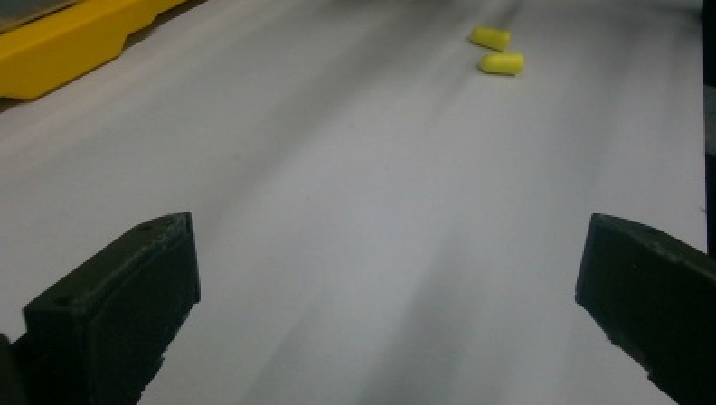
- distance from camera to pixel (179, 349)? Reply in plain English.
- Along the camera's viewing axis, pixel (179, 349) is 5.0 inches out.
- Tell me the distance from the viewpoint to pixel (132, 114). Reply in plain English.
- From the lens, pixel (132, 114) is about 7.3 inches away.
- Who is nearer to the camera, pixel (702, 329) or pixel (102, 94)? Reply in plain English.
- For pixel (702, 329) versus pixel (102, 94), closer to the camera is pixel (702, 329).
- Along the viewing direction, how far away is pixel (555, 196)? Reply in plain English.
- In camera coordinates, pixel (555, 196) has a depth of 7.4 inches.
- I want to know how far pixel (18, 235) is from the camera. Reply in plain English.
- In camera coordinates, pixel (18, 235) has a depth of 5.6 inches.
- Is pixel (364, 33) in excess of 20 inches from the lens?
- Nope.
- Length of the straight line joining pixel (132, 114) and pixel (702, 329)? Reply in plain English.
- Pixel (132, 114) and pixel (702, 329) sit about 8.4 inches from each other.
